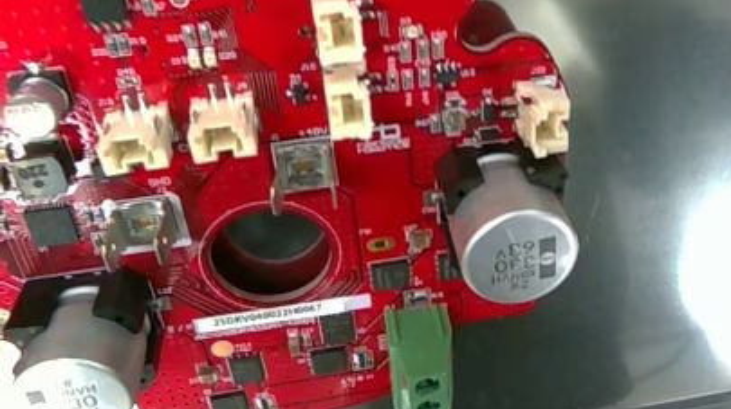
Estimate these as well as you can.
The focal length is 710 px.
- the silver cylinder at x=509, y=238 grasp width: 1.7 centimeters
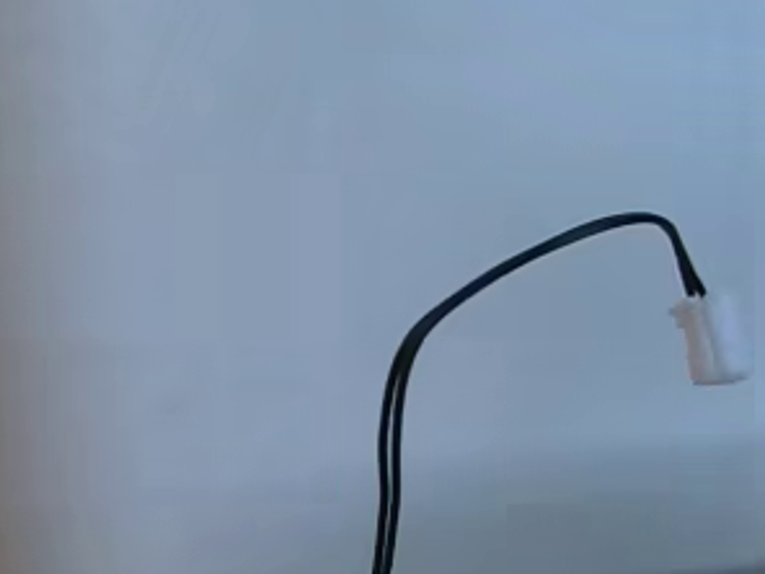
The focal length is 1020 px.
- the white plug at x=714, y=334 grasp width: 1.5 centimeters
